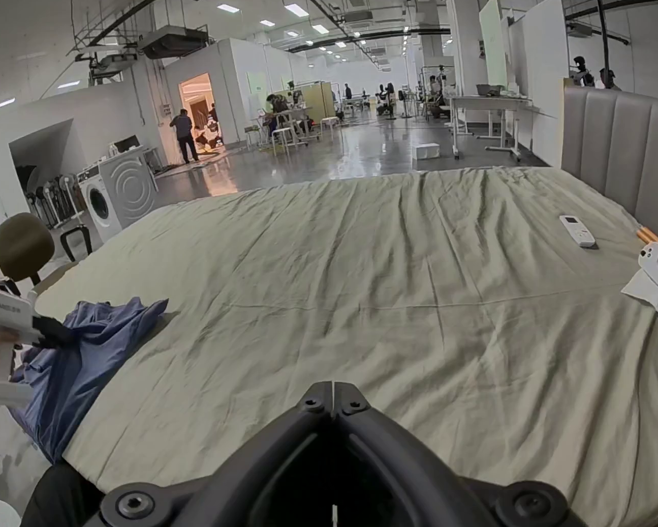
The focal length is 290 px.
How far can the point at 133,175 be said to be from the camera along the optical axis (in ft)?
7.74

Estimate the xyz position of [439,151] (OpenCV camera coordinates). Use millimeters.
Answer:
(1301, -1322, 3093)

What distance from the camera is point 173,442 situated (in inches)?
11.18

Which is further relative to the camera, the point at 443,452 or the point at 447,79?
the point at 447,79

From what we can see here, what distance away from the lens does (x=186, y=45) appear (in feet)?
17.26

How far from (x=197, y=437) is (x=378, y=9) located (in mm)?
8698

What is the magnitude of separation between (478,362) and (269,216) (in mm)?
728

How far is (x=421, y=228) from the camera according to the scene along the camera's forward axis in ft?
2.12

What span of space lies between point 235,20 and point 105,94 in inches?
153.12

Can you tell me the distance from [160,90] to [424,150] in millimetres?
7248

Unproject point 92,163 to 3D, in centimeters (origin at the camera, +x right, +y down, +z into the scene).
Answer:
(-579.2, -241.8, 521.5)

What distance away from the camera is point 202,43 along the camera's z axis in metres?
5.60

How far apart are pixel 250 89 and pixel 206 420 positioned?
25.760ft

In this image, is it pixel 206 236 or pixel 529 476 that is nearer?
pixel 529 476

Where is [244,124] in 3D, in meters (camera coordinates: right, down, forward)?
(-2.143, -3.488, 6.562)

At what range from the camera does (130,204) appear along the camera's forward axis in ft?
7.79

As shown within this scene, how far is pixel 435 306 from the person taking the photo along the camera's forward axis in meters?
0.43

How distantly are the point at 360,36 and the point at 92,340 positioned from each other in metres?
8.12

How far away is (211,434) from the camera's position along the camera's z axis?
295 mm

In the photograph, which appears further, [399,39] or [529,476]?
[399,39]

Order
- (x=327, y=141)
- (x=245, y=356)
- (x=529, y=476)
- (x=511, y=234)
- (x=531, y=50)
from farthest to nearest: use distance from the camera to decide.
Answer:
(x=327, y=141), (x=531, y=50), (x=511, y=234), (x=245, y=356), (x=529, y=476)

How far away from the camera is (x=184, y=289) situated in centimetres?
58.9

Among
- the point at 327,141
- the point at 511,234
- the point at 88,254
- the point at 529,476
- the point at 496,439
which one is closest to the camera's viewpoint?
the point at 529,476
